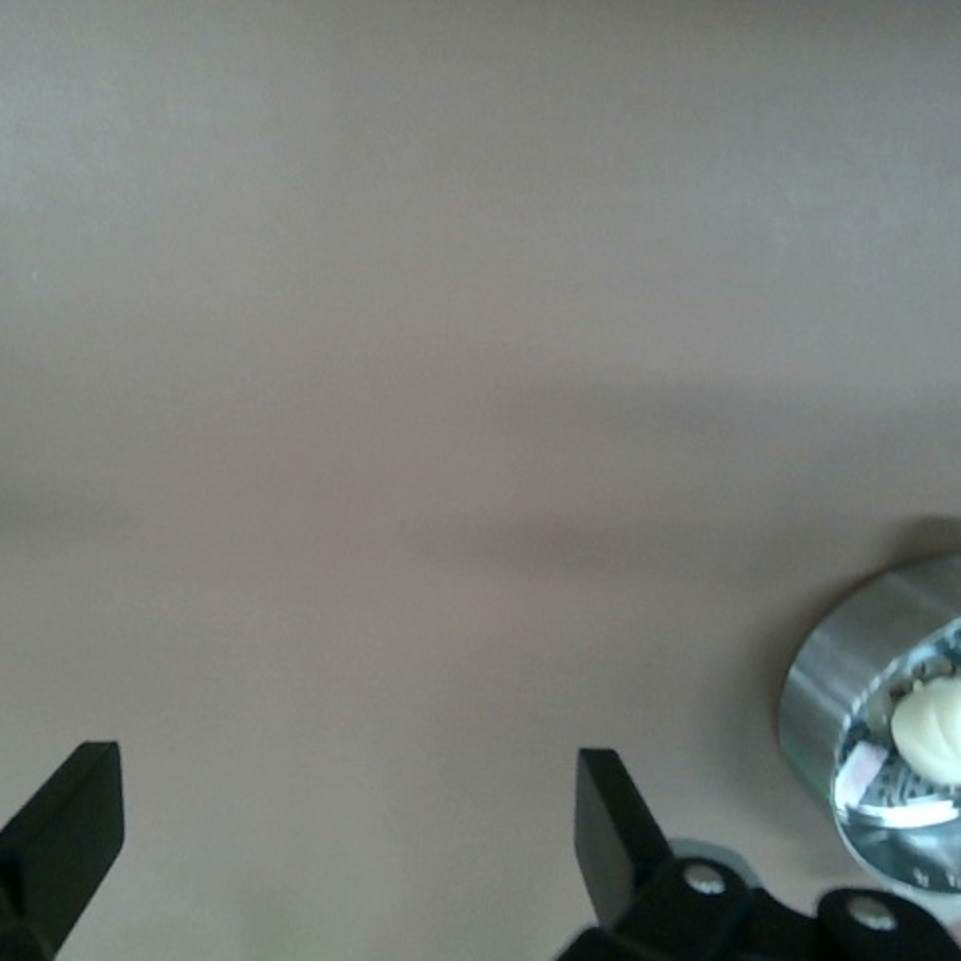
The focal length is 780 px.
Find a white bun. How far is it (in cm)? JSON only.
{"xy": [955, 727], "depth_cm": 54.9}
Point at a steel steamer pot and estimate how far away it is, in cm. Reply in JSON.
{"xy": [837, 691], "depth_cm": 52.3}
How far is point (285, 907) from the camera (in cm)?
64.2
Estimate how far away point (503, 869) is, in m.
0.636
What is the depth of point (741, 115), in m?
0.470
